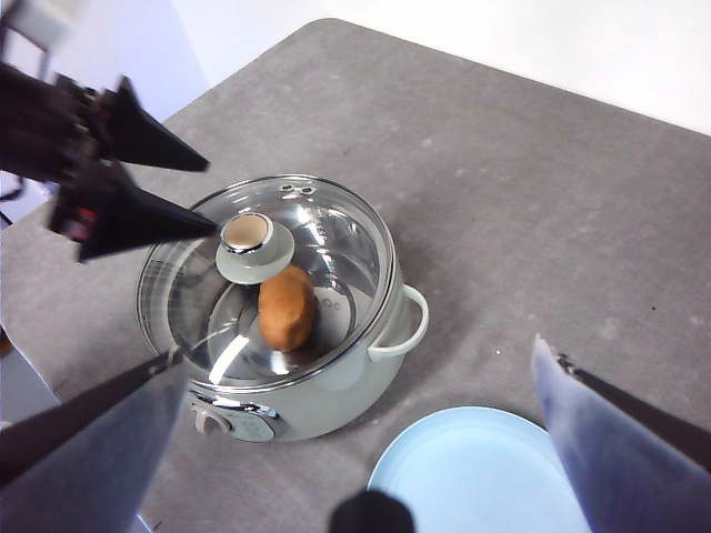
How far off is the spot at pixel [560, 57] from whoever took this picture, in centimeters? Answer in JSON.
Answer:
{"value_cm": 72.6}
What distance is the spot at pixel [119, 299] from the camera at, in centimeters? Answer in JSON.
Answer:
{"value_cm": 63.9}
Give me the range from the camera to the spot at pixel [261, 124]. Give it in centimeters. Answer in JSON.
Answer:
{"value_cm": 82.1}
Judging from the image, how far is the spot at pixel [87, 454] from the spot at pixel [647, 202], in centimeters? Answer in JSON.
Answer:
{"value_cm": 66.8}
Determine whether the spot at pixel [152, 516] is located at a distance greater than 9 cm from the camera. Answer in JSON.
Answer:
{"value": false}
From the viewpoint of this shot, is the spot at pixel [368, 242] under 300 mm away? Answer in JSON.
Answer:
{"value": false}
